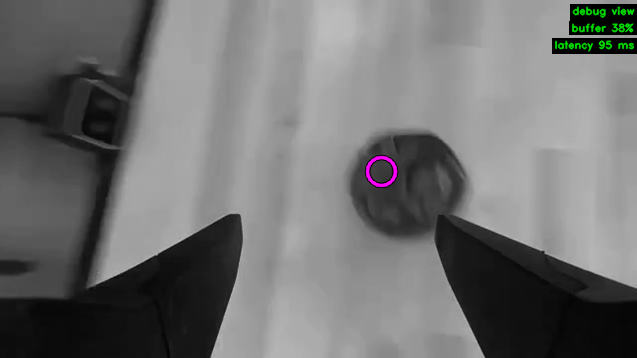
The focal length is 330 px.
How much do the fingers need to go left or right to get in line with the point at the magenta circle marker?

2.8 cm right.

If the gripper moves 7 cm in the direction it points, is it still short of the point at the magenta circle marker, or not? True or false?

True.

